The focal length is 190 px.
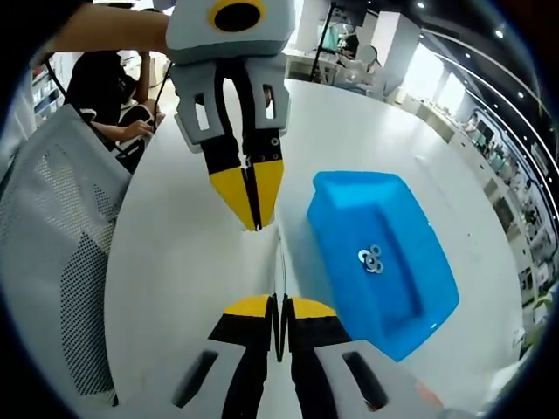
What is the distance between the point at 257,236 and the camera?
17.3 cm

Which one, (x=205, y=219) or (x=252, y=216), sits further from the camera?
(x=205, y=219)

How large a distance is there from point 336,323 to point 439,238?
26.8 cm

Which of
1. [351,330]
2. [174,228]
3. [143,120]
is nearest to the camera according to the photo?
[351,330]

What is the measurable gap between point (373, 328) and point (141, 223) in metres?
0.228

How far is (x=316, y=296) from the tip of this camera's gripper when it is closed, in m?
0.035

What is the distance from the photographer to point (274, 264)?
0.521 feet

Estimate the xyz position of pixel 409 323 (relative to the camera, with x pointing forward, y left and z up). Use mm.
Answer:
(132, -133, -114)

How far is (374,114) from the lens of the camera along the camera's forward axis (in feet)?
1.545

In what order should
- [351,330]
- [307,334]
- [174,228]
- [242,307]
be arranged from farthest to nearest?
[174,228] > [351,330] > [242,307] > [307,334]

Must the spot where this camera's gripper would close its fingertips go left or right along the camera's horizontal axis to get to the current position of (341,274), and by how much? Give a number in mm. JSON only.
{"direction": "right", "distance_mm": 44}

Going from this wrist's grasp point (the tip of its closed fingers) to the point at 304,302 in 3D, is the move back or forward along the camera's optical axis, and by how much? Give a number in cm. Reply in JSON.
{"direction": "back", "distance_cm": 2.8}

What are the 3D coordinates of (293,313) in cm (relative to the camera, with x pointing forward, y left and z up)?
(8.6, -0.6, -5.2)

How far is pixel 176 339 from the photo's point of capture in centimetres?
10.4

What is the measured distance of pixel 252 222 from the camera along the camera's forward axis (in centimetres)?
12.3

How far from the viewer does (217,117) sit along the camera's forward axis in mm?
98

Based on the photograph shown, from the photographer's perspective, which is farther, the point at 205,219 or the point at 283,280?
the point at 205,219

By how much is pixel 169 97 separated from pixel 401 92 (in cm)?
429.5

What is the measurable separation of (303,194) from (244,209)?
11.0 cm

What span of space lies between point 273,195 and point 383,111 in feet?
2.202

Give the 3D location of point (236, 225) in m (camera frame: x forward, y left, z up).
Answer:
(0.175, 0.044, -0.011)

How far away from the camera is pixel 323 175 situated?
158 millimetres

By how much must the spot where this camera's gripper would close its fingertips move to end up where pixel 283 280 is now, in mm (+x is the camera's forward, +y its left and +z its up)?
(26, 2, 4)

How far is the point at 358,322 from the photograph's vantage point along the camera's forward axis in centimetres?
11.2

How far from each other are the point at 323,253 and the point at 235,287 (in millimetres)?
84

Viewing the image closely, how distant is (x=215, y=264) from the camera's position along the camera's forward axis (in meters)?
0.149

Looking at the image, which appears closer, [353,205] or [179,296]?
[179,296]
